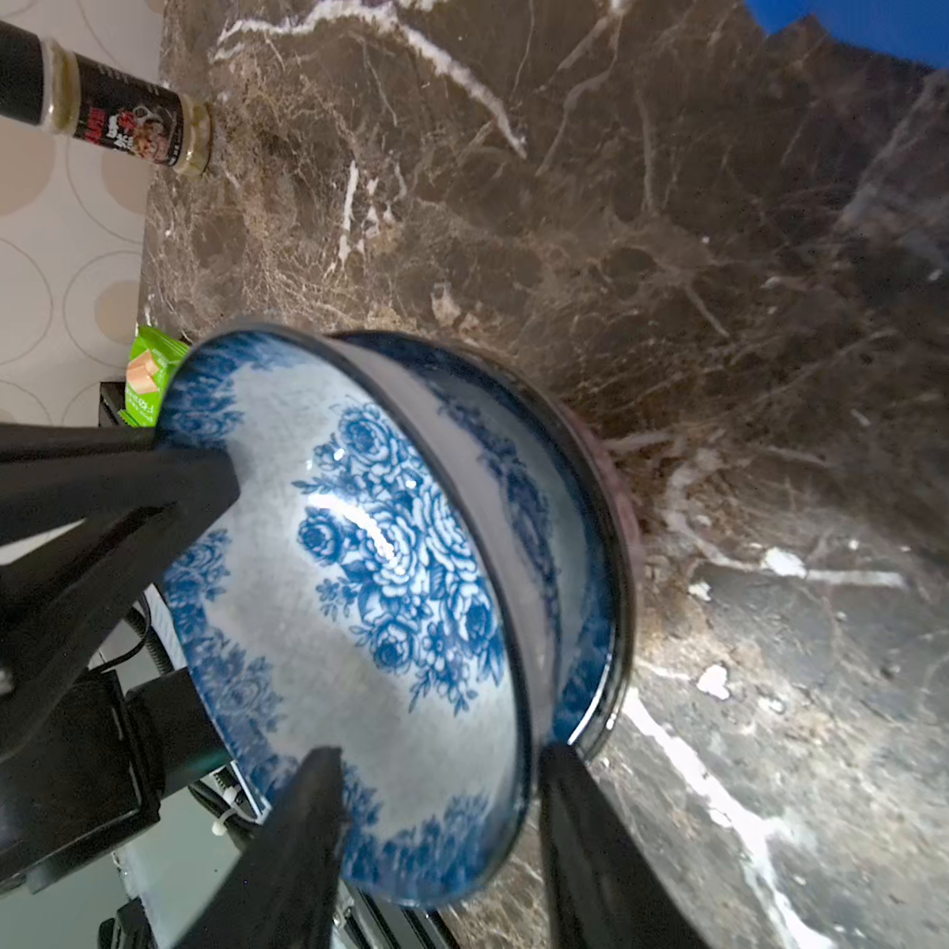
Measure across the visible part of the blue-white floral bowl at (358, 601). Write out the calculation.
Physical size ≈ 11.3 cm
Edges: (239, 328), (483, 883)
Apparent size = √((483 − 239)² + (883 − 328)²) = 606 px
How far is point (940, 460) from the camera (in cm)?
11.7
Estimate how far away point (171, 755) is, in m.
0.30
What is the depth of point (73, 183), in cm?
40.2
